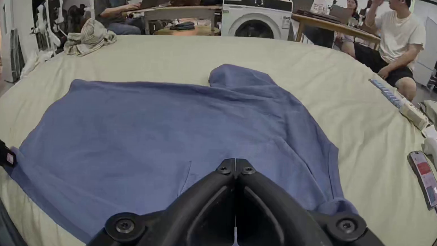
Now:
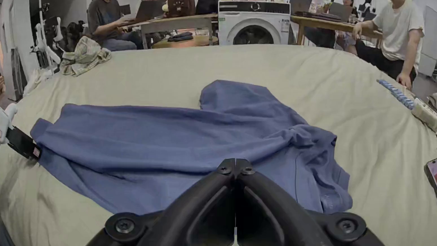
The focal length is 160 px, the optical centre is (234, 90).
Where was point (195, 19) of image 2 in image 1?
[199, 9]
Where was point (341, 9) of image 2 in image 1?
[342, 11]
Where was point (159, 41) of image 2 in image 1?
[160, 28]
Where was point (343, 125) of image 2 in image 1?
[333, 111]
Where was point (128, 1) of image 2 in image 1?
out of view
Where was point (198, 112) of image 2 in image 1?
[208, 89]
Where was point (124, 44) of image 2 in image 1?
[129, 28]
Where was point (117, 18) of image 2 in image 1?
[124, 3]
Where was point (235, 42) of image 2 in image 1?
[236, 34]
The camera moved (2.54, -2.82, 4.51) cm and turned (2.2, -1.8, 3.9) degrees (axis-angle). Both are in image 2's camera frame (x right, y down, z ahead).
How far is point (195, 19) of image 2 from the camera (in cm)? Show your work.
Same point in image 1: (199, 9)
Lens distortion: too large to triangulate
Depth: about 122.6 cm
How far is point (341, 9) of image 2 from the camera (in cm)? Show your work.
Same point in image 1: (342, 11)
Lens distortion: too large to triangulate
Depth: about 135.2 cm
